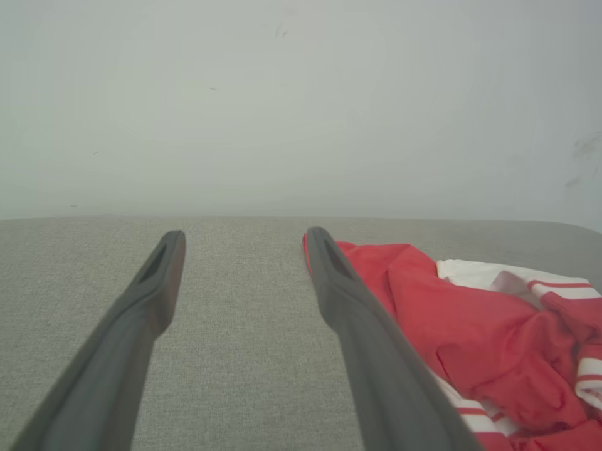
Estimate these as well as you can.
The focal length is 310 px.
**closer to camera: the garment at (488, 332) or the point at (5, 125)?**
the garment at (488, 332)

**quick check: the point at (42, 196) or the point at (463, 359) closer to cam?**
the point at (463, 359)

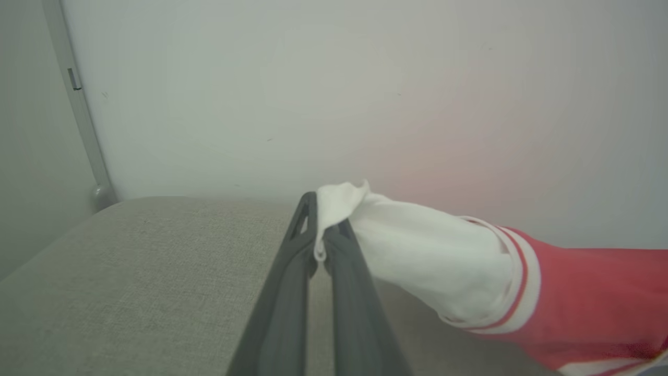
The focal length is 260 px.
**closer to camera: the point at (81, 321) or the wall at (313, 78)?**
the point at (81, 321)

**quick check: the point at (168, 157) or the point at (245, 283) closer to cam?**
the point at (245, 283)

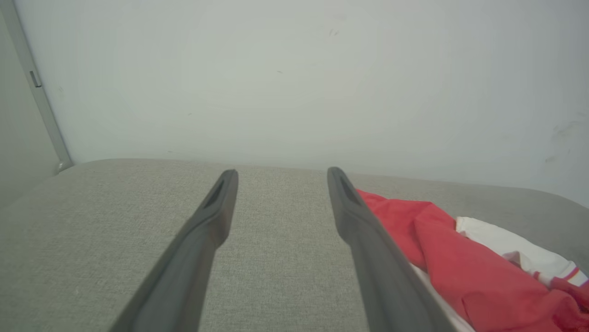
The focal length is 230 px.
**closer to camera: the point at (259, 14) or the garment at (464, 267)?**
the garment at (464, 267)

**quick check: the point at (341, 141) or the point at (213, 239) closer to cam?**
the point at (213, 239)

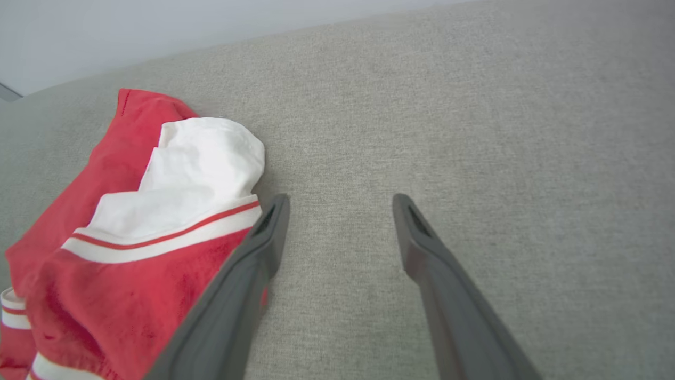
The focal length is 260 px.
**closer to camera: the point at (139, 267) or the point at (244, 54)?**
the point at (139, 267)

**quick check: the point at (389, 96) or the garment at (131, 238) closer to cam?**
the garment at (131, 238)

